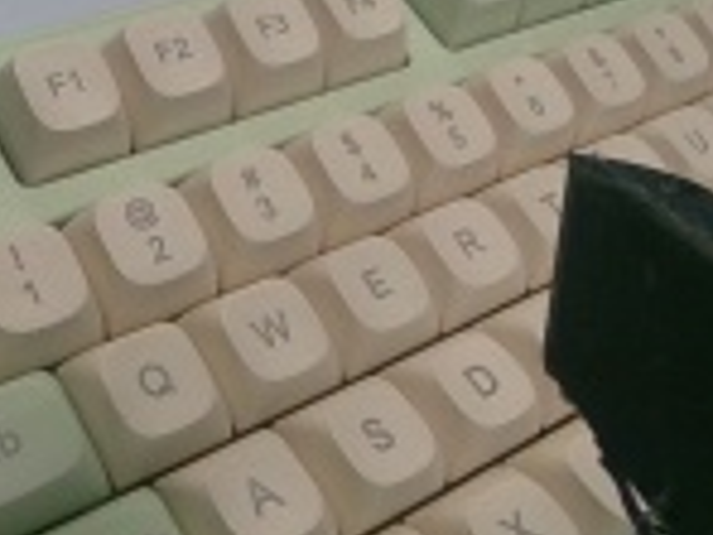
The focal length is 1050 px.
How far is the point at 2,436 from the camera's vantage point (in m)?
0.120

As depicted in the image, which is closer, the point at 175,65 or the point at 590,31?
the point at 175,65

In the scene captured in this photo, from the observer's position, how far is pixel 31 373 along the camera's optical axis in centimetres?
12.7

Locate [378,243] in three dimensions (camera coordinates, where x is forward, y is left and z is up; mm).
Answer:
(159, -2, 4)

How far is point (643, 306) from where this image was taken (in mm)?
94

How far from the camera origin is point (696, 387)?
0.087 metres

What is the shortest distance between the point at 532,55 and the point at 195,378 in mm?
100

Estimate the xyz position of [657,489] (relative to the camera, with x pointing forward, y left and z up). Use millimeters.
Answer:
(91, -24, -18)

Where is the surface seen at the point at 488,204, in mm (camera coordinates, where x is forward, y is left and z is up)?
(173, -20, 10)

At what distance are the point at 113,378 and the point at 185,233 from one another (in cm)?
2.4

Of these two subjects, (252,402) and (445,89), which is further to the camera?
(445,89)

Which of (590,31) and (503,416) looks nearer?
(503,416)

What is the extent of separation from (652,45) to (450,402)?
9.2 cm

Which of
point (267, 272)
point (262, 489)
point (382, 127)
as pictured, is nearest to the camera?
point (262, 489)

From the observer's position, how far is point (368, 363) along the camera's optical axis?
15.1 cm

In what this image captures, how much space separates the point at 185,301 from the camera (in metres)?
0.143

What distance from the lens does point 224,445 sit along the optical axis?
13.7cm

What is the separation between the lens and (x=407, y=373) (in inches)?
5.92

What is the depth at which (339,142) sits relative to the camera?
16.3 centimetres

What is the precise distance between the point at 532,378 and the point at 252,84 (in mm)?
61

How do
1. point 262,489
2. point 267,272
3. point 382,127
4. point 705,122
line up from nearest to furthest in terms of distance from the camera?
point 262,489 → point 267,272 → point 382,127 → point 705,122
